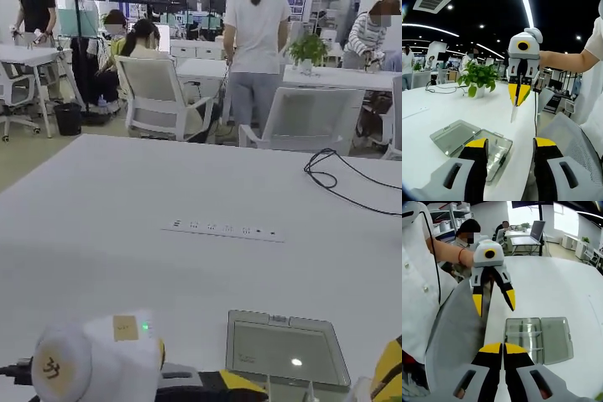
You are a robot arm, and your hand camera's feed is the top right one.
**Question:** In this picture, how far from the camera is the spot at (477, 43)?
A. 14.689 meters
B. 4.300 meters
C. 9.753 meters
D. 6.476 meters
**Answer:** B. 4.300 meters

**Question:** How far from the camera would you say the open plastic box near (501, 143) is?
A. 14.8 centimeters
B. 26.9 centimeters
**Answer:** B. 26.9 centimeters

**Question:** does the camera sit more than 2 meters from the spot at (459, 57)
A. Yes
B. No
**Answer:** A. Yes

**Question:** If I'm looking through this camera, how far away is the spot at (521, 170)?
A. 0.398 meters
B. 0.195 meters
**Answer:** B. 0.195 meters

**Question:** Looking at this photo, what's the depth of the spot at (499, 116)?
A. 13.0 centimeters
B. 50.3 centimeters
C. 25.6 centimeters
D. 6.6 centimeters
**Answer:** B. 50.3 centimeters

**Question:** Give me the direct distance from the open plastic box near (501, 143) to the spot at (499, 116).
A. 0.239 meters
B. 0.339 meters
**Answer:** A. 0.239 meters

